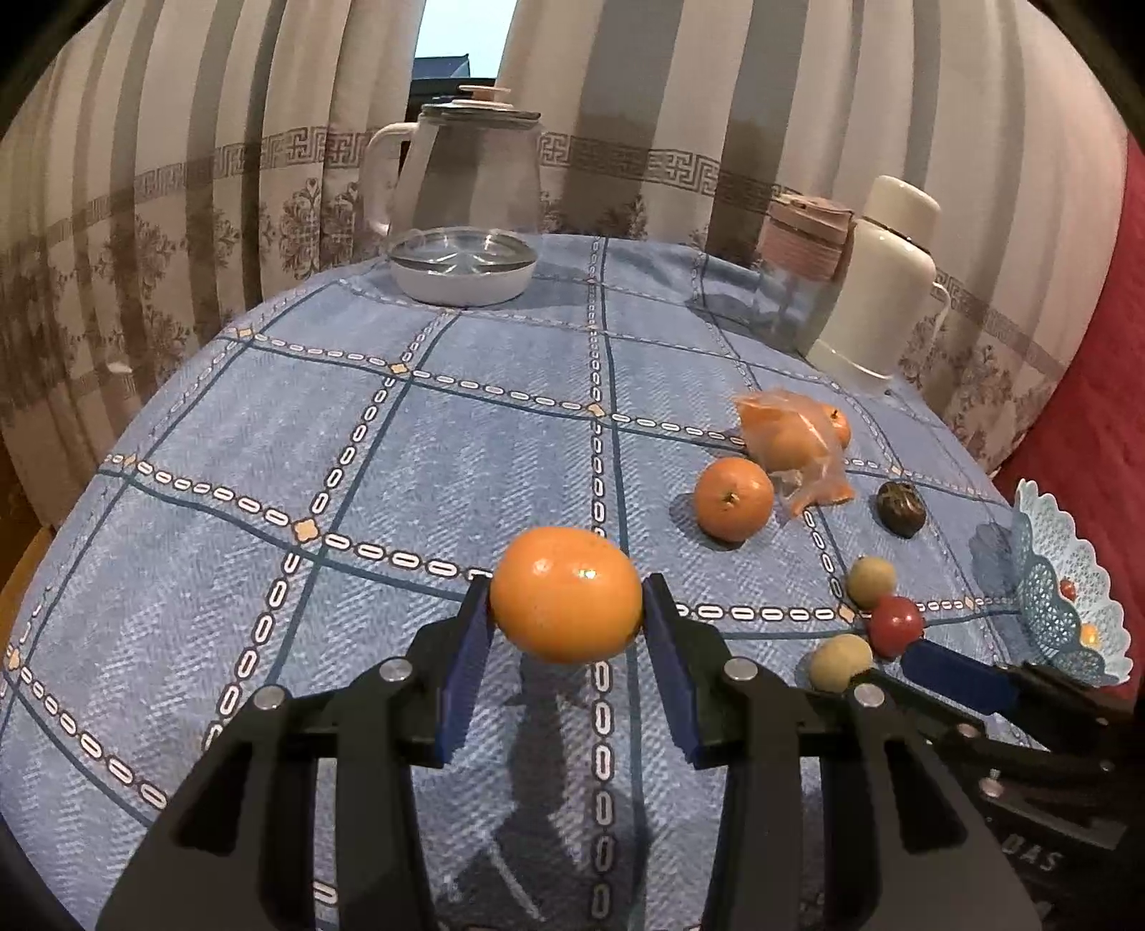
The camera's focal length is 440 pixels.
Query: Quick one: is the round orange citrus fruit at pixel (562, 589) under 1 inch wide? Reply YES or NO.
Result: NO
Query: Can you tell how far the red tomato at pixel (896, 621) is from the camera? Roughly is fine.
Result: about 6 inches
